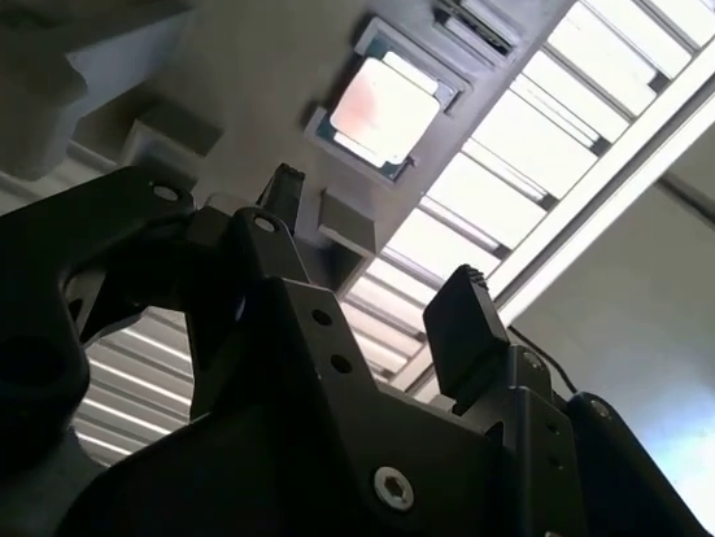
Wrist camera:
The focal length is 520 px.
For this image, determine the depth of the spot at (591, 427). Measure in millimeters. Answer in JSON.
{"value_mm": 106}
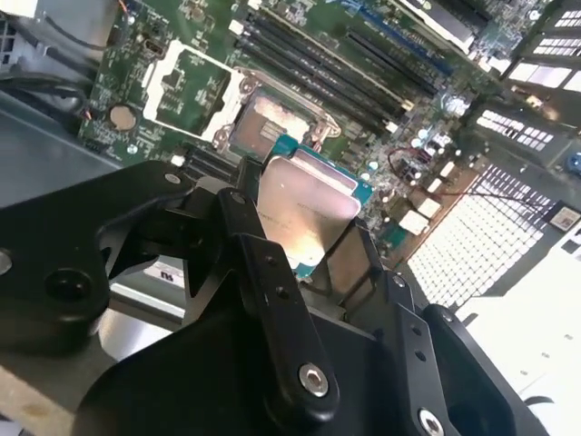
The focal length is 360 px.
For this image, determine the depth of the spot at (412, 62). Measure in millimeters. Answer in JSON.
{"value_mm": 286}
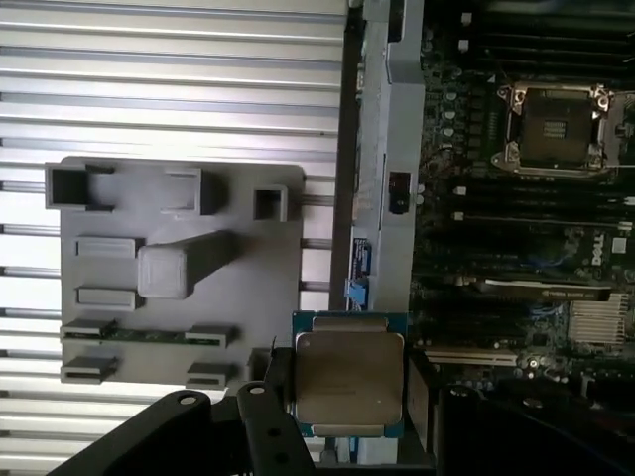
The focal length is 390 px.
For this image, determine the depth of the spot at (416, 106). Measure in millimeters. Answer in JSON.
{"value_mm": 179}
